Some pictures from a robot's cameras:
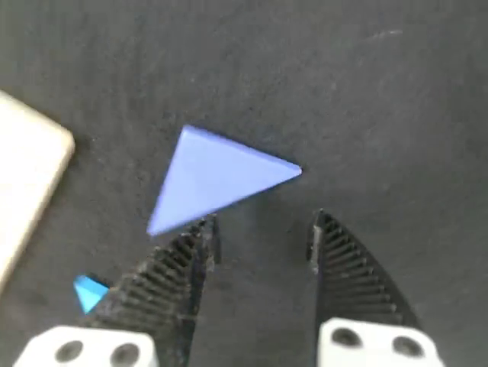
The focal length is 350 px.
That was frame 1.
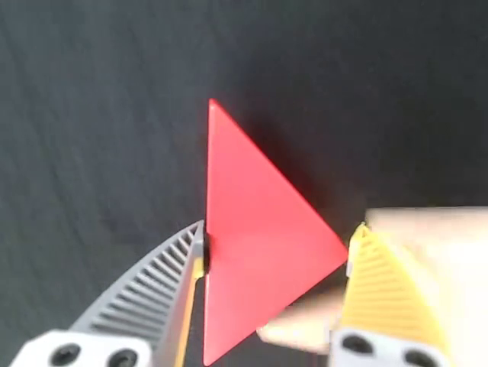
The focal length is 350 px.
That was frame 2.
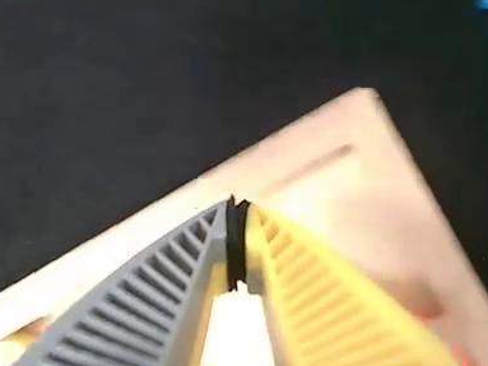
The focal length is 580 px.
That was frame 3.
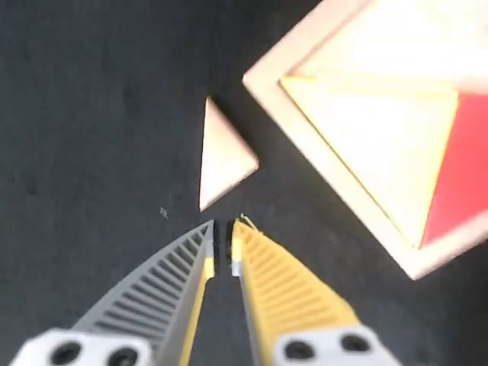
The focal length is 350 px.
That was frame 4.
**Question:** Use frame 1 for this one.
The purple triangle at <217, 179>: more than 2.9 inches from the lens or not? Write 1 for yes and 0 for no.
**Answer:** 1

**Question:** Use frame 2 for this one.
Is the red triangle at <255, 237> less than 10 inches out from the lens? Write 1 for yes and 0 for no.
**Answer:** 1

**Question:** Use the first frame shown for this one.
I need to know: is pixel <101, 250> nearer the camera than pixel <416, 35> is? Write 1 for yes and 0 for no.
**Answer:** 0

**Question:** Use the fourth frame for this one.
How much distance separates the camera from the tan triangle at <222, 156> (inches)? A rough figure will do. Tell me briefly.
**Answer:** Close to 6 inches.

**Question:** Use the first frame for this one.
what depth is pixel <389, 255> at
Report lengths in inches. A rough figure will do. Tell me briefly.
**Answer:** Its depth is about 7 inches.

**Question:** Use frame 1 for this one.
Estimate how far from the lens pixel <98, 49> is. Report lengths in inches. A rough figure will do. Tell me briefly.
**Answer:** It's 5 inches away.

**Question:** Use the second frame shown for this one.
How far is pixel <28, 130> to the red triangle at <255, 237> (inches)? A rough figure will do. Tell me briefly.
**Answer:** My estimate is 4 inches.

